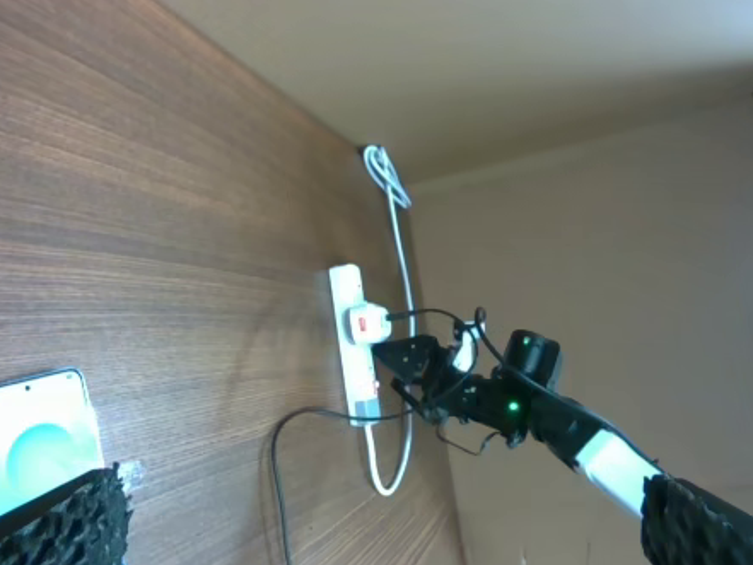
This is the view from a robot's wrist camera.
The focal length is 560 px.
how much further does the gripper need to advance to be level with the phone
16.5 cm.

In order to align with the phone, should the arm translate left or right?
Left.

